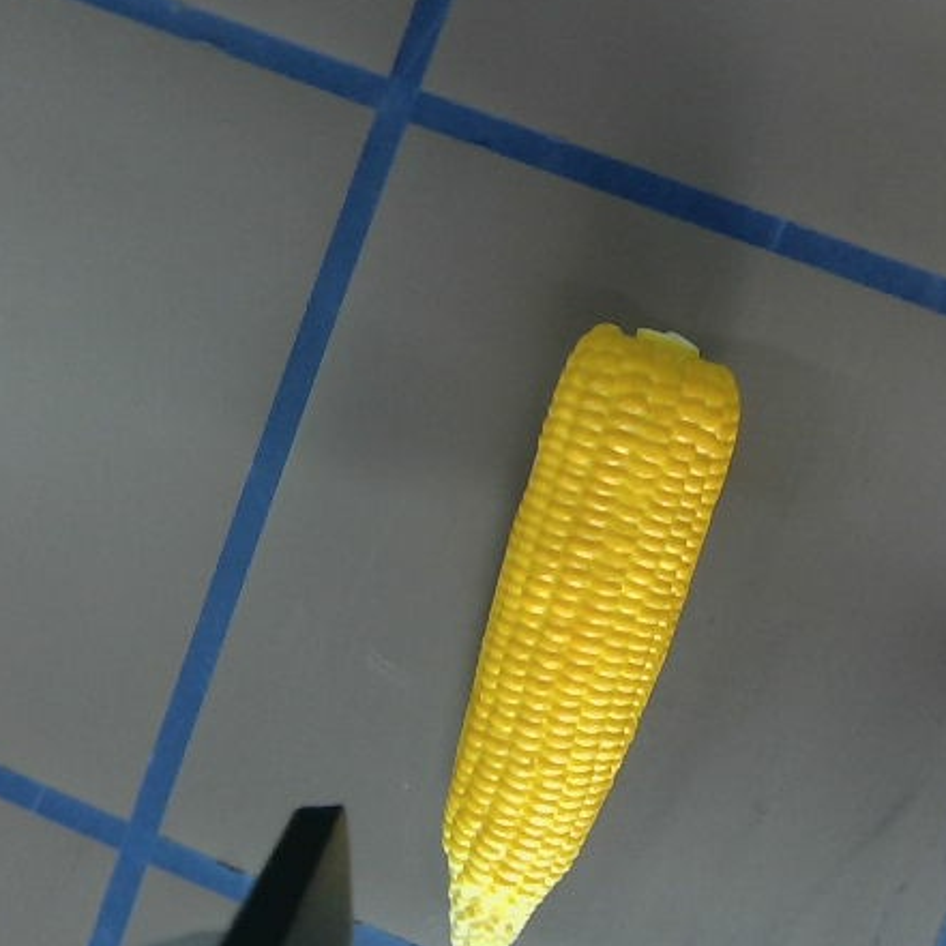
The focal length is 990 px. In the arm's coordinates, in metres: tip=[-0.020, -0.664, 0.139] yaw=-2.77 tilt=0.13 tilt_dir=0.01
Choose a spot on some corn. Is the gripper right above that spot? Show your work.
Corn: at (633, 455)
Going straight down, the gripper lands at: (658, 669)
Gap right in the image ≈ -0.005 m
Gap up in the image ≈ 0.056 m
Image right, in the arm's axes = (cos(yaw), sin(yaw)) = (cos(-2.77), sin(-2.77)) = (-0.932, -0.363)
Image up, in the arm's axes = (-sin(yaw), cos(yaw)) = (0.363, -0.932)
Move = gap right × image right + gap up × image up = -0.005 × (-0.932, -0.363) + 0.056 × (0.363, -0.932) = (0.025, -0.050) m
Target = tip + move = (-0.020, -0.664) + (0.025, -0.050) = (0.005, -0.714) m
Distance to move = √(0.025² + (-0.050)²) = 0.056 m
Lined up (within 0.02 m)? 0.056 ≥ 0.02, so no
